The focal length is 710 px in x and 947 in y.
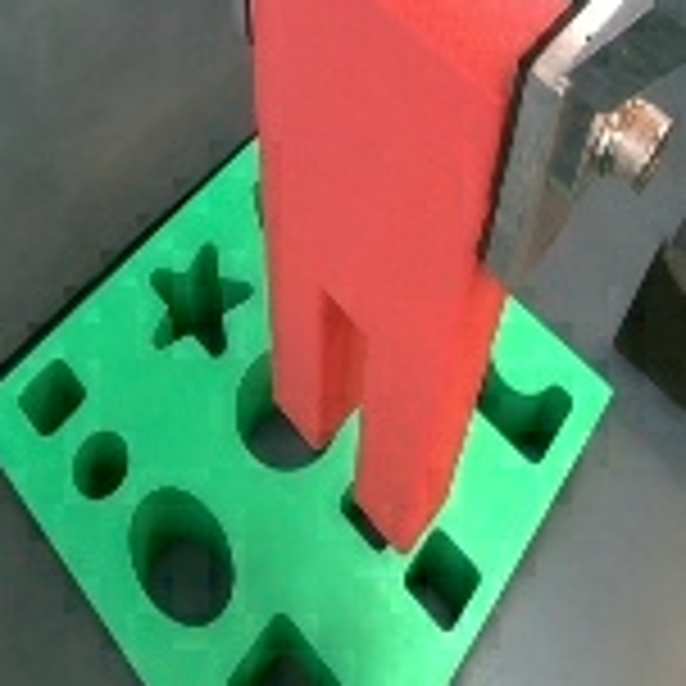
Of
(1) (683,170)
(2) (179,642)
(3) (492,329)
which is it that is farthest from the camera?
(1) (683,170)

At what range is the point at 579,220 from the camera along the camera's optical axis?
0.48 m

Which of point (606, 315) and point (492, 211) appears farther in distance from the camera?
point (606, 315)

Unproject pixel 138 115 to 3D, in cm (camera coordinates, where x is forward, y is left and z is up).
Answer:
(44.3, 13.0, 10.8)

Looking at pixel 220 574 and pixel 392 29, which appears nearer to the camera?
pixel 392 29

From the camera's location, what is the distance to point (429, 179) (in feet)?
0.45

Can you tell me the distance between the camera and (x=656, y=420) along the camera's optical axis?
41.7 centimetres

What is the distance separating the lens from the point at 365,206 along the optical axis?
6.24 inches

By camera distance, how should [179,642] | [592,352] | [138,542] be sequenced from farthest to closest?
[592,352] → [138,542] → [179,642]

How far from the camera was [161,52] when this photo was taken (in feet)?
1.46

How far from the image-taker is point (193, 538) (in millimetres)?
372

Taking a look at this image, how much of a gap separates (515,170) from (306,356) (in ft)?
0.37

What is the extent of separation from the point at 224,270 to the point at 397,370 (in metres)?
0.22

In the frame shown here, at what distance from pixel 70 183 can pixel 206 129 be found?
0.10 metres

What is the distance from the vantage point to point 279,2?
14.5 centimetres

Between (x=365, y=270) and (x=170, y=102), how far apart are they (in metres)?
0.32

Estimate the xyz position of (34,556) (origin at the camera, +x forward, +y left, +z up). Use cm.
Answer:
(37.2, 15.9, -8.2)

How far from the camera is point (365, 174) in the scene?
0.15 metres

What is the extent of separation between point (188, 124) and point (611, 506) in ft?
1.03

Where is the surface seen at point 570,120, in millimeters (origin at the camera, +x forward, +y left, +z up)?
(110, -36, 26)

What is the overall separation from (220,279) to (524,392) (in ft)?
0.55

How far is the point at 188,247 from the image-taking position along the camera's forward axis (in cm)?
39.4
